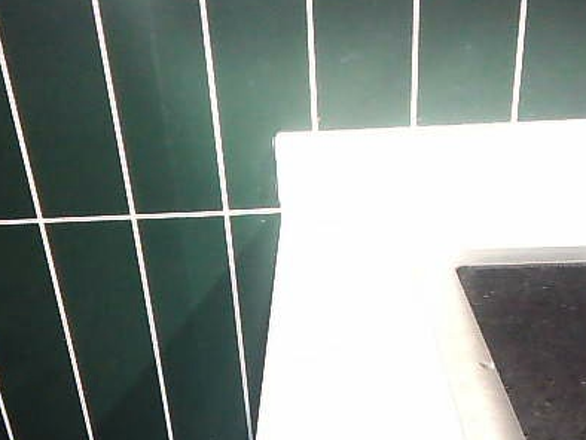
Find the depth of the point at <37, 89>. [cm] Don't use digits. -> Fifty-three centimetres
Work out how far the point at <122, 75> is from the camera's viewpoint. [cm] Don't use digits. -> Fifty-two centimetres
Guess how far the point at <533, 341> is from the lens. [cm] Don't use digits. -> Forty-three centimetres
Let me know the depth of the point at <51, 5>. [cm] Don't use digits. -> Fifty centimetres
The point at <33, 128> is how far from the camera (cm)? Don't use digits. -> Fifty-four centimetres
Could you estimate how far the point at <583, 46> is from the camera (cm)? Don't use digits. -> Fifty centimetres
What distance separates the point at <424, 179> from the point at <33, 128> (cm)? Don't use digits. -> Thirty-one centimetres
